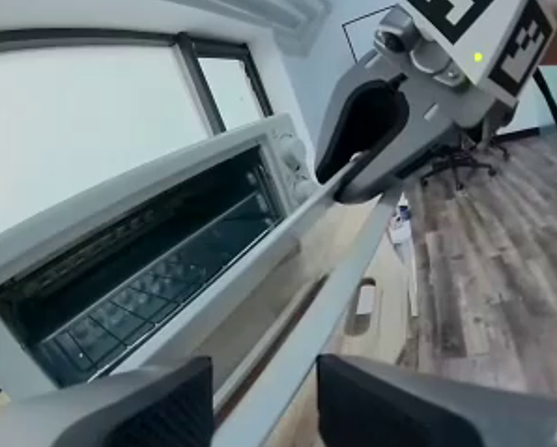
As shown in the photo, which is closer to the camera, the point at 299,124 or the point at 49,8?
the point at 49,8

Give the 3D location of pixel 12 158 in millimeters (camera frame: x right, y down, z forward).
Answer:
(-974, -238, 767)

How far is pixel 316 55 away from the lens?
276.3cm

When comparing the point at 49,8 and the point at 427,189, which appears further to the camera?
the point at 427,189

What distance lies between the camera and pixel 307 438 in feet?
0.758

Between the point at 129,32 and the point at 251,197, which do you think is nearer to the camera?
the point at 251,197

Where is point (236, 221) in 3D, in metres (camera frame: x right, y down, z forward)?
(-0.066, -0.003, 0.442)

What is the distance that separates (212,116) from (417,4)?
1800 millimetres

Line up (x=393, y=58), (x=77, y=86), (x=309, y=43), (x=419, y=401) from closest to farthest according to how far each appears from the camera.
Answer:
1. (x=419, y=401)
2. (x=393, y=58)
3. (x=77, y=86)
4. (x=309, y=43)

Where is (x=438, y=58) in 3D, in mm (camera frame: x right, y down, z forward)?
(101, -101, 149)

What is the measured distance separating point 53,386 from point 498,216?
2185mm

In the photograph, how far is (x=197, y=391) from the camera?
0.079 m

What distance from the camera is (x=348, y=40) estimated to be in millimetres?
2556

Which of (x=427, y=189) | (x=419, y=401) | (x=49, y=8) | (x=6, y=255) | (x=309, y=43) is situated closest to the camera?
(x=419, y=401)

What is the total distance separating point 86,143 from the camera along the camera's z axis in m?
1.054

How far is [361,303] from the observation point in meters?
0.385

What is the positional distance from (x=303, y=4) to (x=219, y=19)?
1.224 metres

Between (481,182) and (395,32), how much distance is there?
8.354 feet

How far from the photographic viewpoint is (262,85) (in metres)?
2.453

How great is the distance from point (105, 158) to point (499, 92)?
137.7cm

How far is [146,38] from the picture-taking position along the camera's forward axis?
4.351 ft

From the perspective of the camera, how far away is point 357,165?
0.203 metres

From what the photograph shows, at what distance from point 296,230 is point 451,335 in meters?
1.247
